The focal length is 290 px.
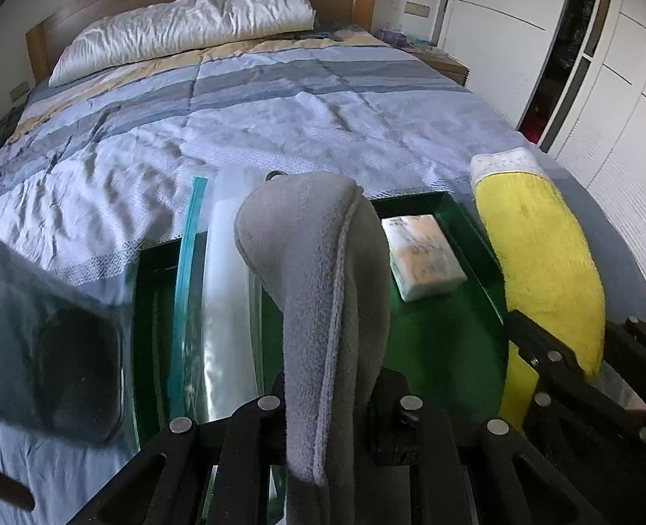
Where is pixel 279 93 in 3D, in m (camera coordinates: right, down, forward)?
(-0.083, -0.312, 0.472)

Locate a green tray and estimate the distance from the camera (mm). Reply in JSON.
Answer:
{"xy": [432, 334], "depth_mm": 212}

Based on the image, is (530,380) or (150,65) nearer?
(530,380)

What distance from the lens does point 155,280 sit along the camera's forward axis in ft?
0.746

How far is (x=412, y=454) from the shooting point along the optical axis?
0.066 m

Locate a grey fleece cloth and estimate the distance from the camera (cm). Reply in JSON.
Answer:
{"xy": [315, 264], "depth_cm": 9.0}

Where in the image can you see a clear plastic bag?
[226,287]

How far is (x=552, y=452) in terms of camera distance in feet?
0.198

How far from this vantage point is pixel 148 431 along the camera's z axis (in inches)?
5.71

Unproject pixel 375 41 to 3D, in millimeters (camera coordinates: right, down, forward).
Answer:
(177, -812, 834)

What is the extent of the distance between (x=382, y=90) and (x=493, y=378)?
1.766 feet

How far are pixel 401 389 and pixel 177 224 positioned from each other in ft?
0.863

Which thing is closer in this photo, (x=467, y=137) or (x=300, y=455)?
(x=300, y=455)

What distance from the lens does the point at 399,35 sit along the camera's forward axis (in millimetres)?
1181

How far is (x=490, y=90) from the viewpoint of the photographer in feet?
3.616

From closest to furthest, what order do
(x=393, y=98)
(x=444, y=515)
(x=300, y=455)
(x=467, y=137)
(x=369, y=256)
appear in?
1. (x=444, y=515)
2. (x=300, y=455)
3. (x=369, y=256)
4. (x=467, y=137)
5. (x=393, y=98)

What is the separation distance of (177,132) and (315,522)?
48.3 cm

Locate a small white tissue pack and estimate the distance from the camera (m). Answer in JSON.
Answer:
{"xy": [422, 251], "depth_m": 0.226}

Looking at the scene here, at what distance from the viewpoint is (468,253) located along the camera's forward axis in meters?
0.253

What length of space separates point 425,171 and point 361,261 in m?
0.281

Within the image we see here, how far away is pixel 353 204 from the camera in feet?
0.332
